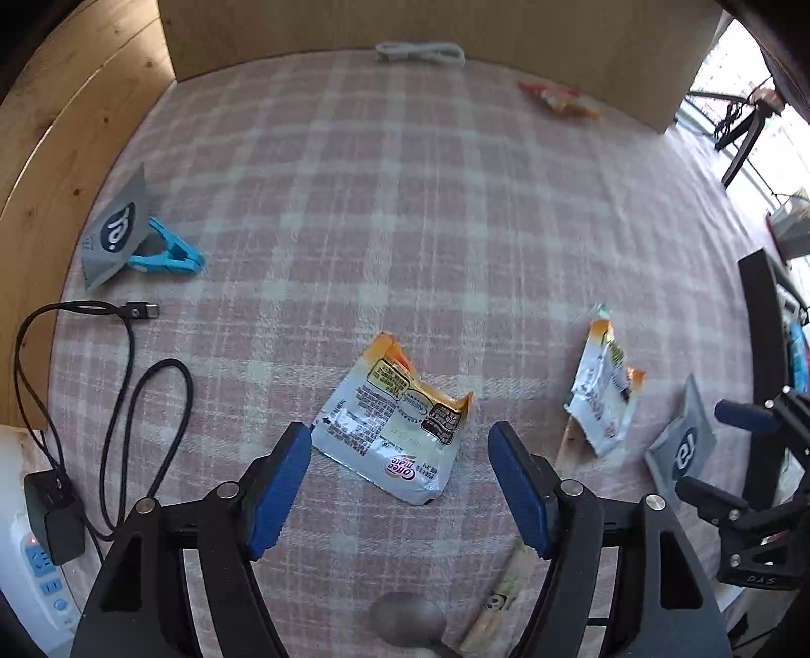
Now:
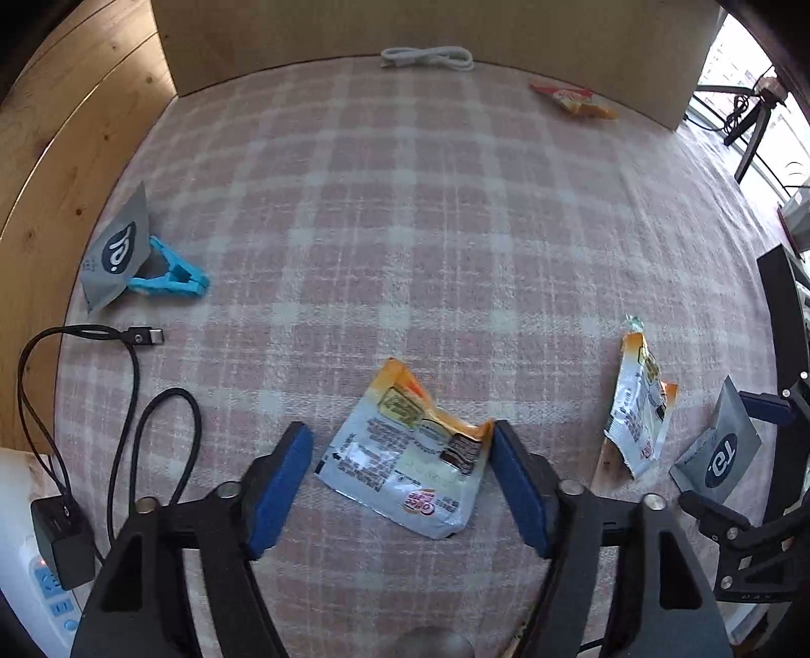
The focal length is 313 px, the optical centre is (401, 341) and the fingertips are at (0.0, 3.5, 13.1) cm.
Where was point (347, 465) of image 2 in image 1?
[336, 429]
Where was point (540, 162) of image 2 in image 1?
[521, 158]
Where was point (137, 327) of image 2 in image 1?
[134, 302]
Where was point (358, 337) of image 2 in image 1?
[339, 313]
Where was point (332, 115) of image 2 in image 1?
[326, 107]
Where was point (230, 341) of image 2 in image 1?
[222, 315]
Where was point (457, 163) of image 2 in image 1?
[441, 156]
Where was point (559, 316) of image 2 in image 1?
[527, 300]
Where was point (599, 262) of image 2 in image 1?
[570, 252]
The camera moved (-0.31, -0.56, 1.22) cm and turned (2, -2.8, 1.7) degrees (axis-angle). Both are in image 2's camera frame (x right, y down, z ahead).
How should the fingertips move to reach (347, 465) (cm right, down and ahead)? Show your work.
Same point in image 1: (336, 429)
Lens distortion: too large to triangulate
Estimated depth ~ 11.1 cm
Right of the camera ~ -2.0 cm
Down from the camera ~ 4.7 cm
From the fingertips = (right, down, depth) - fingertips = (-2.0, 4.7, 11.1) - (0.0, 3.5, 13.1) = (-2.0, 1.2, -2.0) cm
Would closing now pinch that exact spot? maybe
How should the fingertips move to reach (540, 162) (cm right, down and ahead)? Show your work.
Same point in image 1: (521, 158)
Lens distortion: too large to triangulate
Estimated depth ~ 15.9 cm
Right of the camera ~ 8.8 cm
Down from the camera ~ -11.2 cm
From the fingertips = (right, down, depth) - fingertips = (8.8, -11.2, 15.9) - (0.0, 3.5, 13.1) = (8.8, -14.7, 2.8) cm
Would closing now pinch that exact spot? no
